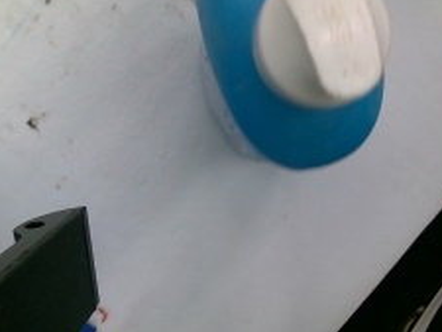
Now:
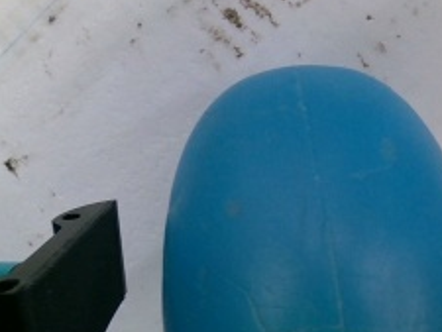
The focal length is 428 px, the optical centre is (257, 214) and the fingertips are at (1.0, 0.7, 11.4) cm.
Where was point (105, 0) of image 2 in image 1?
out of view
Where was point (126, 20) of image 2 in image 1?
out of view
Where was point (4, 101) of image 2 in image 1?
[19, 72]
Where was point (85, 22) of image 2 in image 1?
out of view
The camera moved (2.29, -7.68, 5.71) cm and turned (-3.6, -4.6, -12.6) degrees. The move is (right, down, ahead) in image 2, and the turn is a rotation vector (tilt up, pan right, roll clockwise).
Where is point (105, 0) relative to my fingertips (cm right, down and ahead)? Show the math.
In image 1: out of view, so can't triangulate
Estimated depth ≈ 19.8 cm
Right of the camera = (x - centre x) × depth / focal length = (105 - 257) × 19.8 / 428 = -7.0 cm
Down from the camera = (y - centre y) × depth / focal length = (0 - 214) × 19.8 / 428 = -9.9 cm
Offset = (right, down, depth) - fingertips = (-7.0, -9.9, 19.8) - (1.0, 0.7, 11.4) = (-8.0, -10.6, 8.4) cm
Would the fingertips close on that exact spot? no
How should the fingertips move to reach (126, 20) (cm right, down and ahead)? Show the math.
In image 1: out of view, so can't triangulate
Estimated depth ≈ 20.0 cm
Right of the camera = (x - centre x) × depth / focal length = (126 - 257) × 20.0 / 428 = -6.1 cm
Down from the camera = (y - centre y) × depth / focal length = (20 - 214) × 20.0 / 428 = -9.1 cm
Offset = (right, down, depth) - fingertips = (-6.1, -9.1, 20.0) - (1.0, 0.7, 11.4) = (-7.1, -9.8, 8.6) cm
Would the fingertips close on that exact spot? no
